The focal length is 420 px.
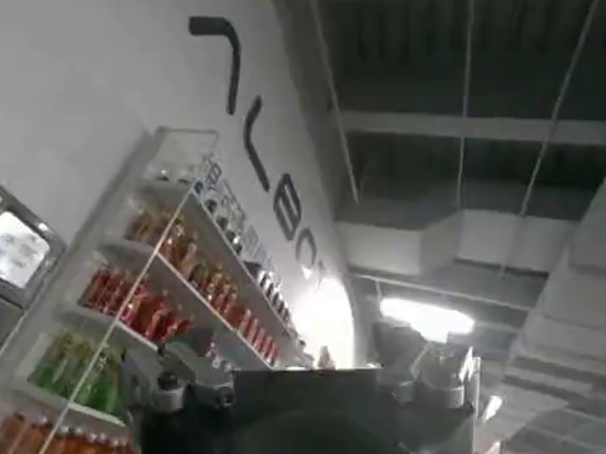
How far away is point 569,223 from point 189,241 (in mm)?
3927

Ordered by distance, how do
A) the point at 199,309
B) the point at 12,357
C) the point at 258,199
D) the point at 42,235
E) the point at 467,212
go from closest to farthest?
the point at 42,235
the point at 12,357
the point at 199,309
the point at 258,199
the point at 467,212

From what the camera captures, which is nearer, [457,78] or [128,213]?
[128,213]

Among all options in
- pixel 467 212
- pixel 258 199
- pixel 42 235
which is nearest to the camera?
pixel 42 235

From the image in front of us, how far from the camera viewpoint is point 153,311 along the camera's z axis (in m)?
1.921

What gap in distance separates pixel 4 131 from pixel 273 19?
2.131 meters

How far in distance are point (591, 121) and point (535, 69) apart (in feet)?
2.193

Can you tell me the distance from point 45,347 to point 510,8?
380.5 centimetres

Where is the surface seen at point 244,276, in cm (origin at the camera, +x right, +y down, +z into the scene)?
(-35.5, 29.3, 250.3)

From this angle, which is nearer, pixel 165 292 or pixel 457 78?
pixel 165 292

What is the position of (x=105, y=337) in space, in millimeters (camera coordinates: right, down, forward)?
(-753, 419, 1547)

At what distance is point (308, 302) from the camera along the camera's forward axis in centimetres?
464.5

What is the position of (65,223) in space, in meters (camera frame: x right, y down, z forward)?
(-0.961, -0.013, 1.640)

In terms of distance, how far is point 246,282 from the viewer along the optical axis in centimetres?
260.2

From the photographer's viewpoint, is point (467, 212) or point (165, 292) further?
point (467, 212)

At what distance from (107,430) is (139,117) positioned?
1.391 metres

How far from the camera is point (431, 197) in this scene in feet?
16.252

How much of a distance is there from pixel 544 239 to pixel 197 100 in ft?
13.267

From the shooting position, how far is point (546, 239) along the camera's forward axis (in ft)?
15.332

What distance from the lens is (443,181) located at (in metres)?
5.027

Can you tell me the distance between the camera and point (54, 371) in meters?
1.570

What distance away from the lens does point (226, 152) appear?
267.9 cm

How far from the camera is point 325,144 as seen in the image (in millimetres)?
4363
